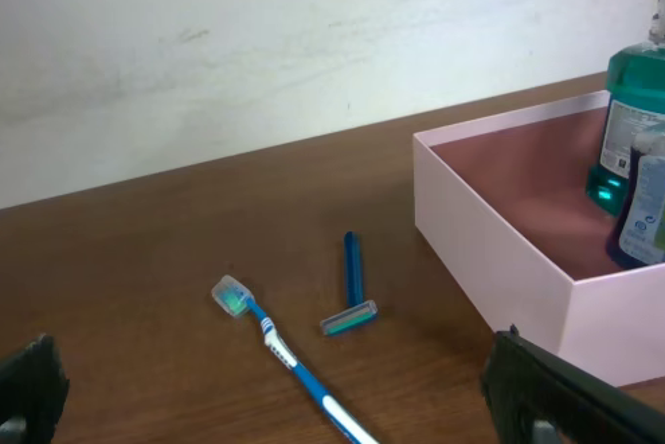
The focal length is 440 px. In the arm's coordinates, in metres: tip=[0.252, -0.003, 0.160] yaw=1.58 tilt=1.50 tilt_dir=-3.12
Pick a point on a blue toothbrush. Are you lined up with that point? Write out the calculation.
Blue toothbrush: pixel (233, 296)
Where the gripper would land, going straight down: below the picture
Error right in the picture ≈ -0.066 m
Error up in the picture ≈ 0.203 m
Picture right, in the arm's axes = (cos(yaw), sin(yaw)) = (cos(1.58), sin(1.58)) = (-0.009, 1.000)
Picture up, in the arm's axes = (-sin(yaw), cos(yaw)) = (-1.000, -0.009)
Move = error right × picture right + error up × picture up = -0.066 × (-0.009, 1.000) + 0.203 × (-1.000, -0.009) = (-0.202, -0.068) m
New position = tip + move = (0.252, -0.003) + (-0.202, -0.068) = (0.050, -0.071) m
Distance to move = √((-0.202)² + (-0.068)²) = 0.213 m
Lined up (within 0.02 m)? 0.213 ≥ 0.02, so no
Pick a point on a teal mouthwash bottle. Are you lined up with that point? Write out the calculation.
Teal mouthwash bottle: pixel (657, 69)
Where the gripper would land, going straight down: below the picture
Error right in the picture ≈ 0.255 m
Error up in the picture ≈ 0.233 m
Picture right, in the arm's axes = (cos(yaw), sin(yaw)) = (cos(1.58), sin(1.58)) = (-0.009, 1.000)
Picture up, in the arm's axes = (-sin(yaw), cos(yaw)) = (-1.000, -0.009)
Move = error right × picture right + error up × picture up = 0.255 × (-0.009, 1.000) + 0.233 × (-1.000, -0.009) = (-0.235, 0.253) m
New position = tip + move = (0.252, -0.003) + (-0.235, 0.253) = (0.017, 0.250) m
Distance to move = √((-0.235)² + 0.253²) = 0.345 m
Lined up (within 0.02 m)? 0.345 ≥ 0.02, so no
